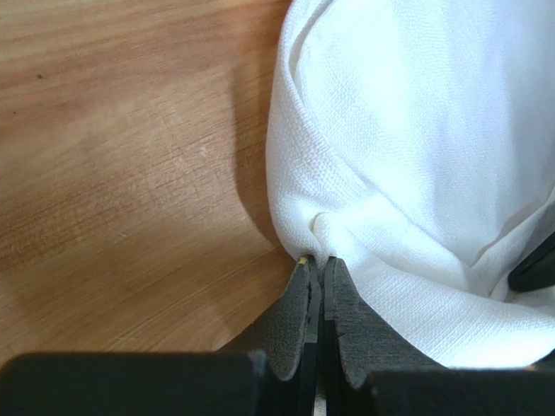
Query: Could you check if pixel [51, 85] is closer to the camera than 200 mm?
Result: yes
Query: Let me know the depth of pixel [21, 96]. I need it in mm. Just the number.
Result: 112
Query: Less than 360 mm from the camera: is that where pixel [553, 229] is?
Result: yes
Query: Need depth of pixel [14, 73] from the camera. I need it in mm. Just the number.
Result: 111
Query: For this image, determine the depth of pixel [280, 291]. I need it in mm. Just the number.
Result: 155
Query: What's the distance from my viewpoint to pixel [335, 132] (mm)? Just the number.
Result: 151
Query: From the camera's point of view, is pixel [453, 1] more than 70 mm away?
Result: yes
